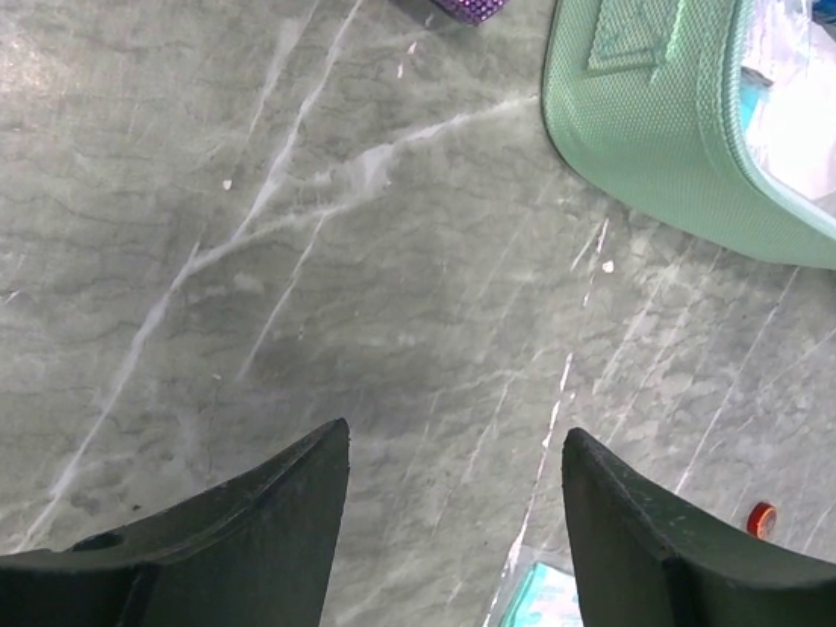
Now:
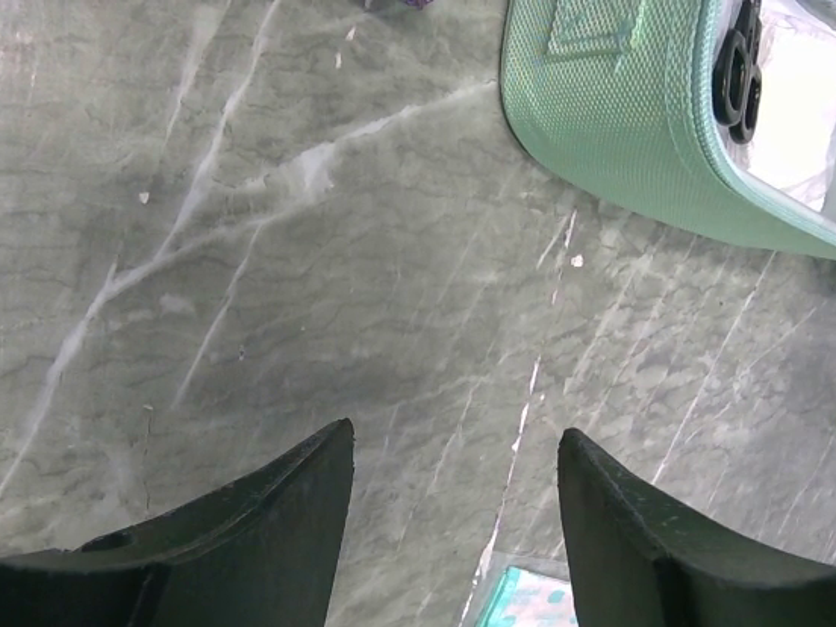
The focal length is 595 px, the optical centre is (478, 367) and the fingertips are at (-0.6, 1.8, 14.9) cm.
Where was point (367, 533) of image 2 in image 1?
[404, 516]
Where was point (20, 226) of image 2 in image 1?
[122, 204]
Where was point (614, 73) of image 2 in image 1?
[649, 84]
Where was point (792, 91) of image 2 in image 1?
[814, 113]
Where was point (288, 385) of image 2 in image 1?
[340, 366]
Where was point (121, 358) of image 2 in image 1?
[197, 329]
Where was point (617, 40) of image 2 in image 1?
[653, 54]
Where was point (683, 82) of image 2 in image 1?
[714, 90]
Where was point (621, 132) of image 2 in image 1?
[655, 138]
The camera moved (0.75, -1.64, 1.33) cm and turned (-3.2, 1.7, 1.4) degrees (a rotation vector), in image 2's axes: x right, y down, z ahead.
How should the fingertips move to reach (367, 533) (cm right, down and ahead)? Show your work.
Same point in image 1: (404, 516)
Lens distortion: small
With the camera's turn undone = (404, 516) rotated by (3.2, -1.7, -1.4) degrees = (390, 484)
Parallax in y = 484 − 533 = -49 px
Pixels from centre = 484 − 367 = 117 px
Depth = (focal length × move down − pixels from centre × move ahead) / parallax = (595 × (-1.64) − 117 × 1.33) / (-49) = (-975.8 − 155.61) / (-49) = -1131.41 / (-49) = 23.1 cm
Right of the camera = (x − centre x) × depth / focal length = (367 − 478) × 23.1 / 595 = -4.3 cm
Down from the camera = (y − centre y) × depth / focal length = (533 − 367) × 23.1 / 595 = 6.4 cm
Offset = (right, down, depth) − fingertips = (-4.3, 6.4, 23.1) − (-0.6, 1.8, 14.9) = (-3.7, 4.6, 8.2) cm
Between the fingers? no
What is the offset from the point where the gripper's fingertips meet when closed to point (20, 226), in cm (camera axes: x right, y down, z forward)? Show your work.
Same point in image 1: (122, 204)
Lens distortion: small
With the camera's turn undone = (122, 204) rotated by (3.2, -1.7, -1.4) degrees = (87, 174)
Parallax in x = 87 − 20 = 67 px
Pixels from centre = 87 − 478 = -391 px
Depth = (focal length × move right − pixels from centre × move ahead) / parallax = (595 × 0.75 − (-391) × 1.33) / 67 = (446.25 − (-520.03)) / 67 = 966.28 / 67 = 14.4 cm
Right of the camera = (x − centre x) × depth / focal length = (20 − 478) × 14.4 / 595 = -11.1 cm
Down from the camera = (y − centre y) × depth / focal length = (226 − 367) × 14.4 / 595 = -3.4 cm
Offset = (right, down, depth) − fingertips = (-11.1, -3.4, 14.4) − (-0.6, 1.8, 14.9) = (-10.5, -5.2, -0.5) cm
Between the fingers? no
